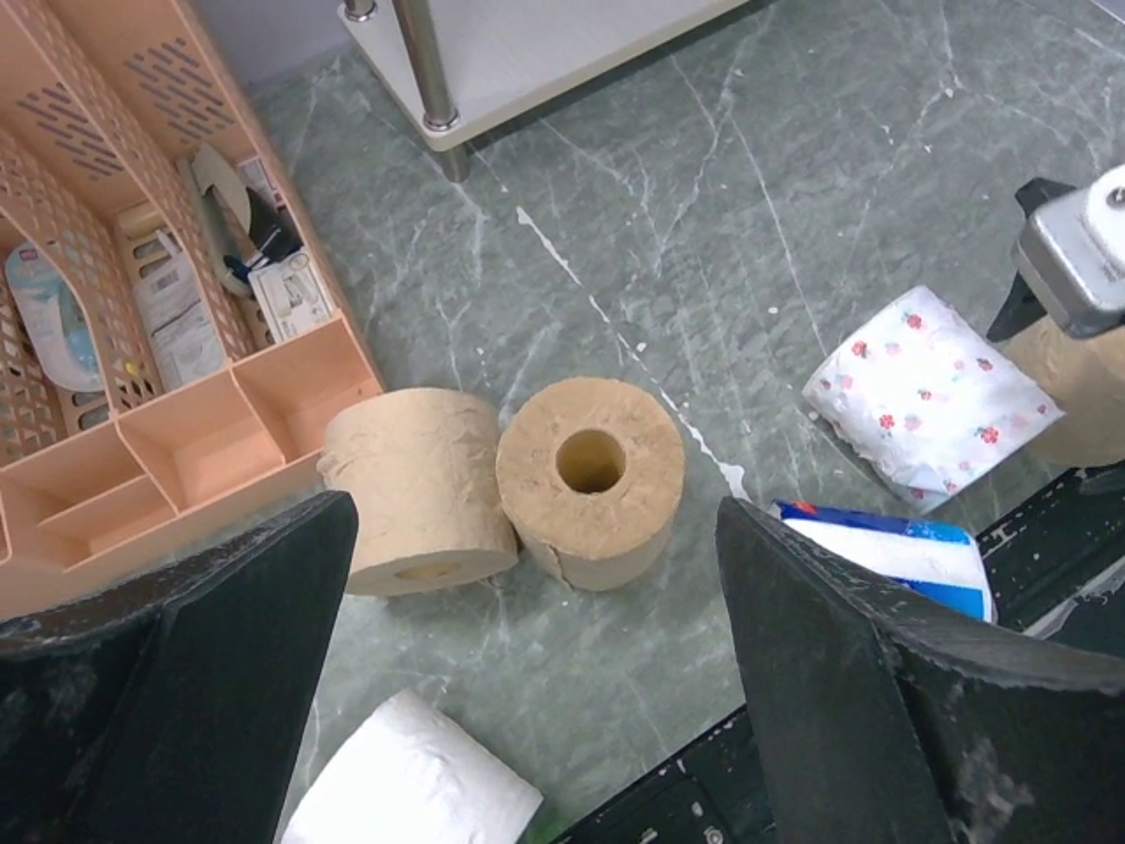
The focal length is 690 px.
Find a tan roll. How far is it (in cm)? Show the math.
Position in the image: (591, 452)
Edges: (500, 484), (682, 484)
Apparent size = 682 - 500 = 182 px
Actual size ~ 10.5 cm
Distance = focal length * actual size / apparent size = 690 * 10.5 / 182 = 39.8 cm
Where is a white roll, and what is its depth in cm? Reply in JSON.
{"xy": [412, 778], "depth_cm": 35.4}
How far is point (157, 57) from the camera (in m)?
0.516
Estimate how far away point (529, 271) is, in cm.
58.3
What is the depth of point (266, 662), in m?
0.107
